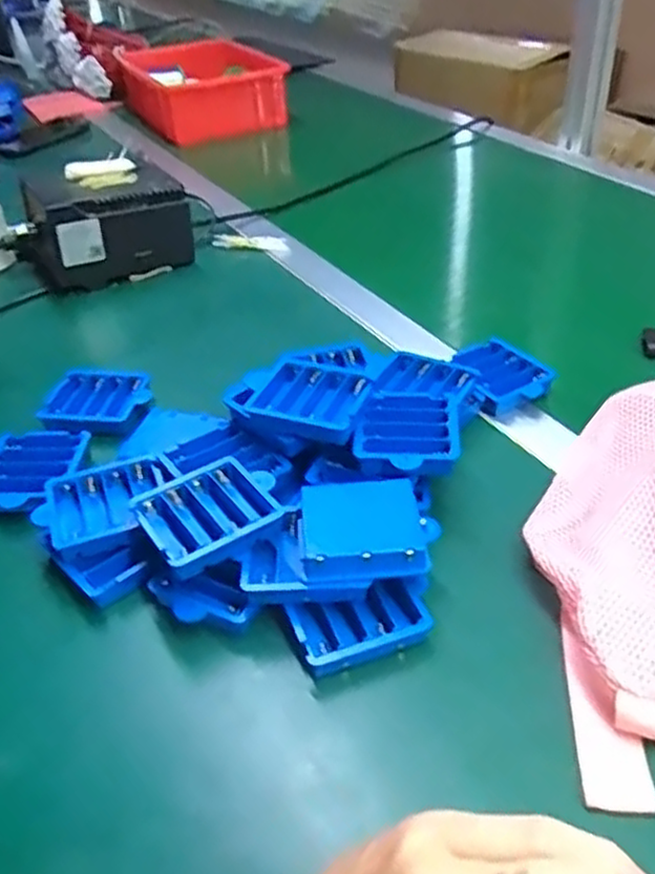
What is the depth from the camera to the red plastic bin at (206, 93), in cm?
118.6
